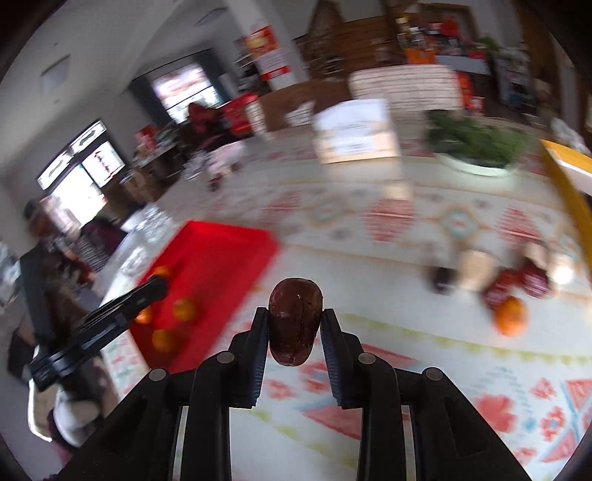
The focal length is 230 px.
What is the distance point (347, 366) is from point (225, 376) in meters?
0.04

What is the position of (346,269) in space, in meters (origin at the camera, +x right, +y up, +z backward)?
(0.060, -0.016, -0.247)

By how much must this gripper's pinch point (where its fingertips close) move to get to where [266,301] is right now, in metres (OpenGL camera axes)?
(-0.031, -0.017, -0.132)

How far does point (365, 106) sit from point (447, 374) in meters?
0.41

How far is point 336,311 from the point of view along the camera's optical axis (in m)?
0.22

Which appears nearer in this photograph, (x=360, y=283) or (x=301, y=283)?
(x=301, y=283)

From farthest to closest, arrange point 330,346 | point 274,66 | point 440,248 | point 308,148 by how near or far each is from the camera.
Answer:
point 274,66 > point 308,148 > point 440,248 > point 330,346

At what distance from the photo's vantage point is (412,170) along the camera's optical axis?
313mm

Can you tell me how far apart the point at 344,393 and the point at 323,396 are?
125 millimetres

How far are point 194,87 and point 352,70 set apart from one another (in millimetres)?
4478

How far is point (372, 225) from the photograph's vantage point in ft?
0.90

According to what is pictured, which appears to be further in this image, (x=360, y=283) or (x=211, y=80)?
(x=211, y=80)

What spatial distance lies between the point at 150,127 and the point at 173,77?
2.38 m

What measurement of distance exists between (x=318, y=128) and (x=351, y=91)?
520 millimetres

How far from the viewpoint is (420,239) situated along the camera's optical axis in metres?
0.23

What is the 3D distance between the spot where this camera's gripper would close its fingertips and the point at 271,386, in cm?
11.0

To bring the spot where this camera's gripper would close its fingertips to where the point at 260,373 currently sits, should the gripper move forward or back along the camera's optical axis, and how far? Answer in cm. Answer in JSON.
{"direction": "back", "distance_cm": 4.7}

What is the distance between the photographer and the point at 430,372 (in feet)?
0.22

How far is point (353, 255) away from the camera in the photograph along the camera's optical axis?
25.5 cm

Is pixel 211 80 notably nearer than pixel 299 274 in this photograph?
No

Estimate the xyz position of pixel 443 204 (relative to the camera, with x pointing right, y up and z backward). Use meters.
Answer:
(0.199, 0.068, -0.247)

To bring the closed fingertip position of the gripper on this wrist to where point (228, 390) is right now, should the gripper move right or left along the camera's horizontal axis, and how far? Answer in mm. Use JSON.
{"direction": "left", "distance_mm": 24}

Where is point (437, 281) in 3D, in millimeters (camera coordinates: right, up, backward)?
(130, -23, -172)

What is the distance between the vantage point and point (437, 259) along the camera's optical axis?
0.21 meters

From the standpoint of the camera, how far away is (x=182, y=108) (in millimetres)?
4507

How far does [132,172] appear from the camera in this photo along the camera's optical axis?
348.4 centimetres

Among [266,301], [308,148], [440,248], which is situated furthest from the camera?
[308,148]
